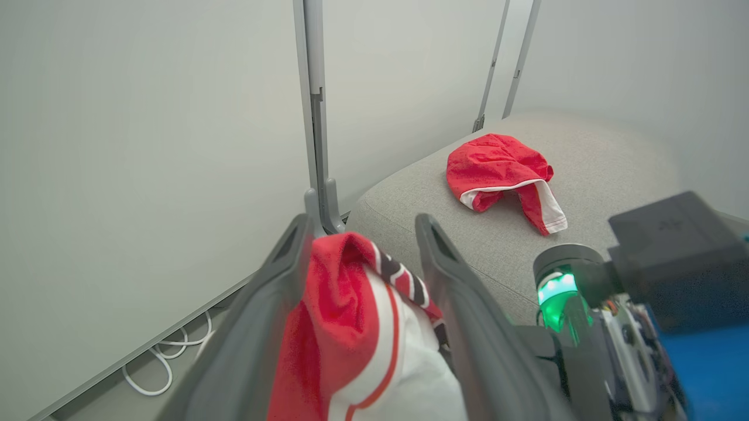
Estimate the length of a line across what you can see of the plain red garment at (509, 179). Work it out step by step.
Physical span ≈ 20.3 cm
Edges: (448, 158), (552, 195)
Span in pixels = √((552 - 448)² + (195 - 158)²) = 110 px
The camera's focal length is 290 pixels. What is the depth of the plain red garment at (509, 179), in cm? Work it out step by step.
Distance from the camera = focal length × physical span / span in pixels = 290 × 20.3 / 110 = 53.5 cm
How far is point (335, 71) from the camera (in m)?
0.71
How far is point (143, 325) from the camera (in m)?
0.56
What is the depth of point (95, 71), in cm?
37.6
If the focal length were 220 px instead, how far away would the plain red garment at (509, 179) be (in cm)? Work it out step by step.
Distance from the camera = focal length × physical span / span in pixels = 220 × 20.3 / 110 = 40.6 cm
